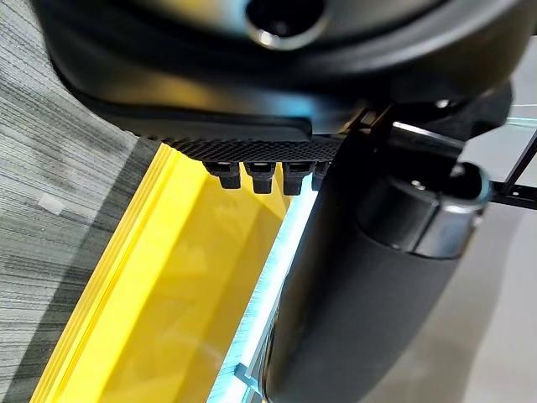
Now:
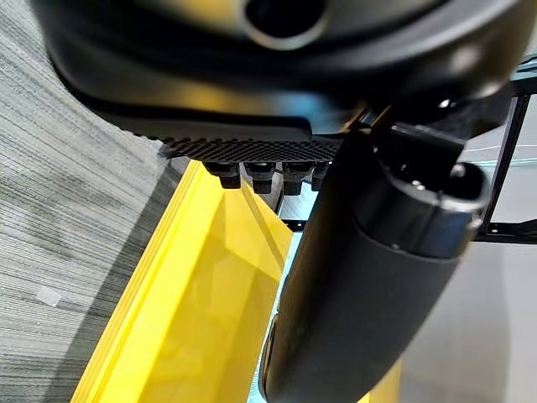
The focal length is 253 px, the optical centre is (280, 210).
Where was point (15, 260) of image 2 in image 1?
[14, 163]
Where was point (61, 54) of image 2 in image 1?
on the gripper
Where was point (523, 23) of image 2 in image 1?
on the gripper
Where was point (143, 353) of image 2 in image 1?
[148, 268]
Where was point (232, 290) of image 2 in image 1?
[235, 222]
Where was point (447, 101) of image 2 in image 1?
on the gripper
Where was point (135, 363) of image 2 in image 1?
[139, 276]
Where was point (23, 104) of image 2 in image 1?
out of view
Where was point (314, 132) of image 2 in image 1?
on the gripper
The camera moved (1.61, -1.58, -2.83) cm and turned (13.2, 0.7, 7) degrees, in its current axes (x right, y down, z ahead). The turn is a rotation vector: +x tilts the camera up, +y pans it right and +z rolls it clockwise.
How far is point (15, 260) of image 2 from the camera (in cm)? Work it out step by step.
Match in image 1: (14, 163)
Lens distortion: small
Corrected for the turn = (14, 163) rotated by (-13.2, -0.7, -7) degrees = (8, 255)
Disparity in x = 8 - 15 = -7 px, too small to triangulate
Estimated depth ~ 45.9 cm
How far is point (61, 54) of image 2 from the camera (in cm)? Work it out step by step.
Match in image 1: it moves with the camera, so can't triangulate
Estimated depth ~ 5.0 cm
